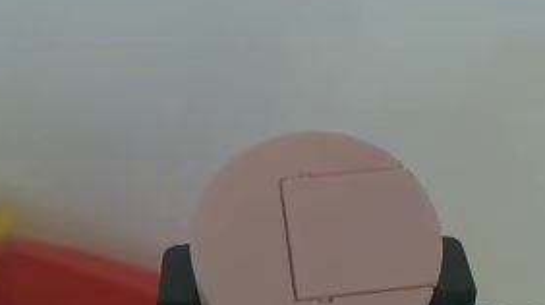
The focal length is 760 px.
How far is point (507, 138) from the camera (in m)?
0.329
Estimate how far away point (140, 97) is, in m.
0.408
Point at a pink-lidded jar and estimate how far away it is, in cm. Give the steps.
Position in the image: (315, 244)
Edge pixels: (198, 280), (435, 280)
Size in pixels = 435 - 198 = 237 px
Physical size ~ 4.8 cm
Distance = focal length * physical size / size in pixels = 760 * 4.8 / 237 = 15.4 cm
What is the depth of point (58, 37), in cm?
41.2
